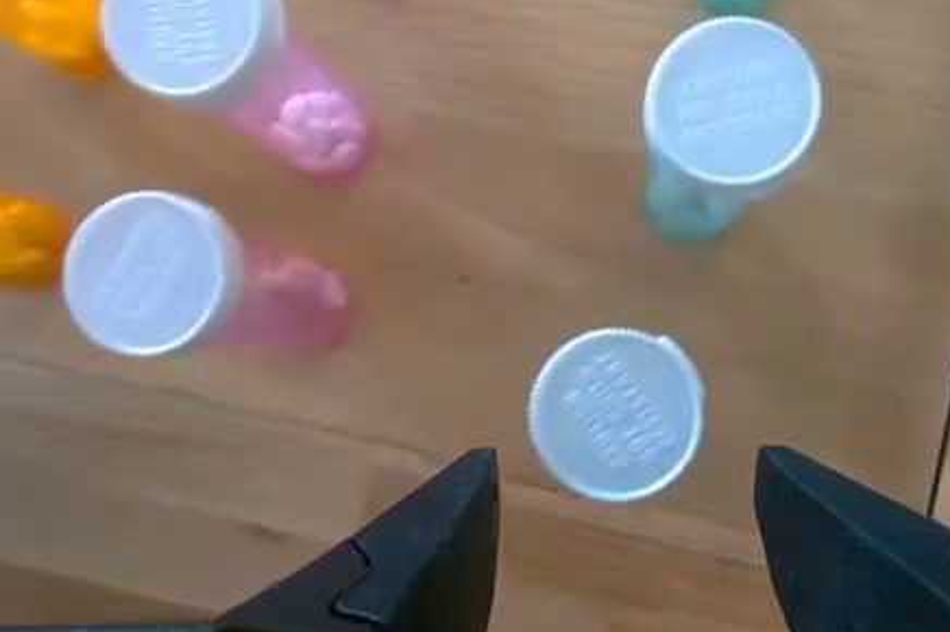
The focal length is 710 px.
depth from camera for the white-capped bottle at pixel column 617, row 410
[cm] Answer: 9.7 cm.
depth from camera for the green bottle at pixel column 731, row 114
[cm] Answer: 10.5 cm.
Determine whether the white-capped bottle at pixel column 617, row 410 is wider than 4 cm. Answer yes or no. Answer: No.
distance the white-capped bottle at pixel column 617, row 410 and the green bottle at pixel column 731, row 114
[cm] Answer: 4.8 cm.
